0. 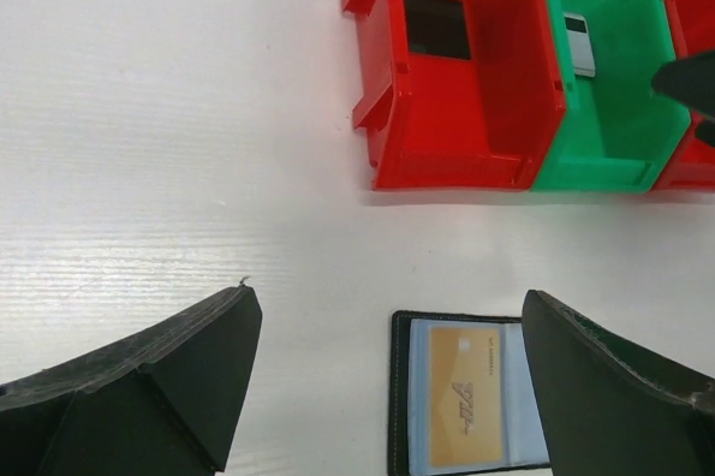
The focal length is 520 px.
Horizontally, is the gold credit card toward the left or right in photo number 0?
Right.
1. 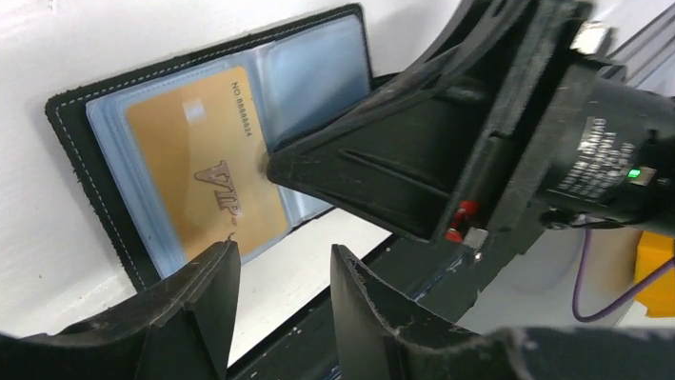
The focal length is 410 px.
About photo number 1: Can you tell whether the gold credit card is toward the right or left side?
Left.
